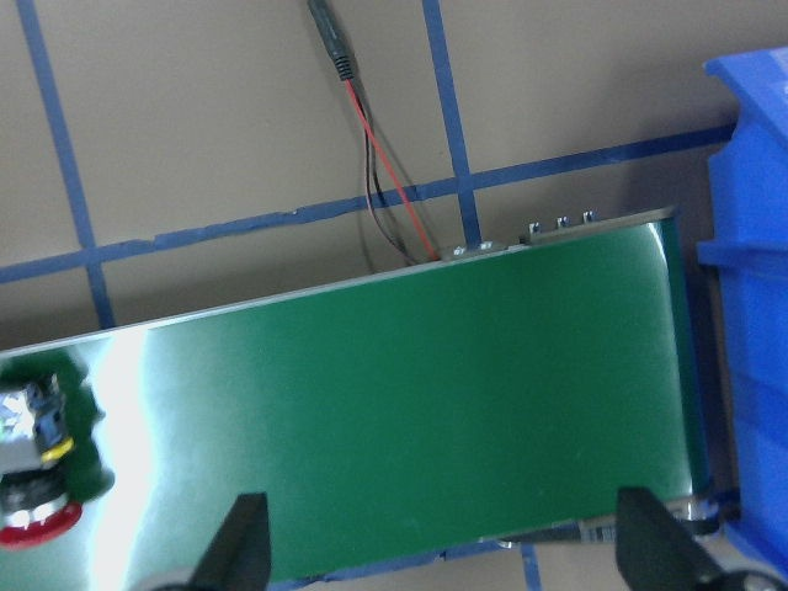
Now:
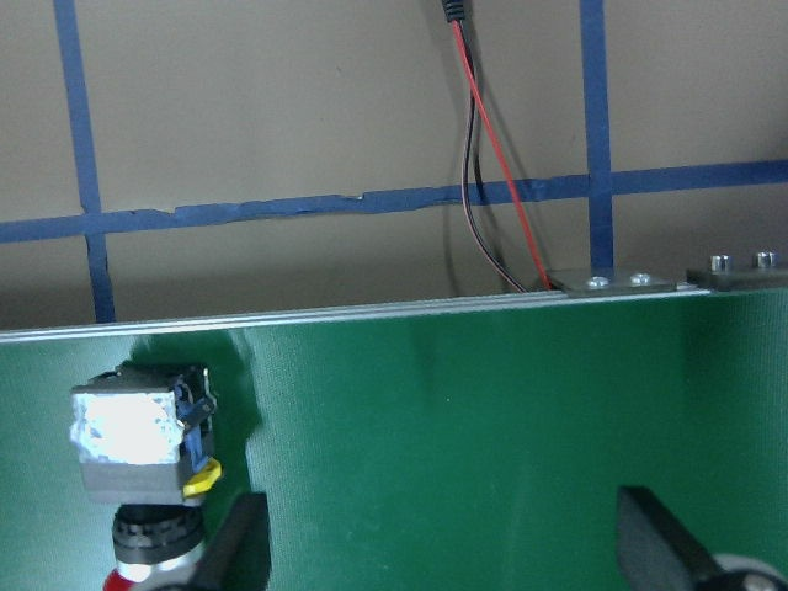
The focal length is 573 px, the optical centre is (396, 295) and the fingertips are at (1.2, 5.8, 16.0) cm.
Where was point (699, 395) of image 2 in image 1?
[530, 317]
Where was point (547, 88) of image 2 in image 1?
[418, 120]
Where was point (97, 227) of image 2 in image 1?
[95, 258]
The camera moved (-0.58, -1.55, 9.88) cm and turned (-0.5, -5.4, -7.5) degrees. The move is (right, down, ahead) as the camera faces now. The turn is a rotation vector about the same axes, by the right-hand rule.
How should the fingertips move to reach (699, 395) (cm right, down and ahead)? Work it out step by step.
Match in image 1: (530, 317)
Lens distortion: small
Corrected for the turn = (530, 317) rotated by (0.5, 5.4, 7.5) degrees = (584, 334)
Disparity in x = 584 - 699 = -115 px
Pixels from centre = 584 - 396 = 188 px
Depth = (focal length * move right - pixels from centre * move ahead) / disparity = (573 * (-0.58) - 188 * 9.88) / (-115) = (-332.34 - 1857.44) / (-115) = -2189.78 / (-115) = 19.0 cm
Right of the camera = (x - centre x) * depth / focal length = (699 - 396) * 19.0 / 573 = 10.0 cm
Down from the camera = (y - centre y) * depth / focal length = (395 - 295) * 19.0 / 573 = 3.3 cm
Offset = (right, down, depth) - fingertips = (10.0, 3.3, 19.0) - (1.2, 5.8, 16.0) = (8.8, -2.5, 3.0) cm
Is that point where the fingertips would close? no
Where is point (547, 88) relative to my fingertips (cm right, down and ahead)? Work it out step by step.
Match in image 1: (418, 120)
Lens distortion: small
Corrected for the turn = (418, 120) rotated by (0.5, 5.4, 7.5) degrees = (496, 121)
Disparity in x = 496 - 547 = -51 px
Pixels from centre = 496 - 396 = 100 px
Depth = (focal length * move right - pixels from centre * move ahead) / disparity = (573 * (-0.58) - 100 * 9.88) / (-51) = (-332.34 - 988) / (-51) = -1320.34 / (-51) = 25.9 cm
Right of the camera = (x - centre x) * depth / focal length = (547 - 396) * 25.9 / 573 = 6.8 cm
Down from the camera = (y - centre y) * depth / focal length = (88 - 295) * 25.9 / 573 = -9.4 cm
Offset = (right, down, depth) - fingertips = (6.8, -9.4, 25.9) - (1.2, 5.8, 16.0) = (5.6, -15.2, 9.9) cm
Is that point where the fingertips would close? no
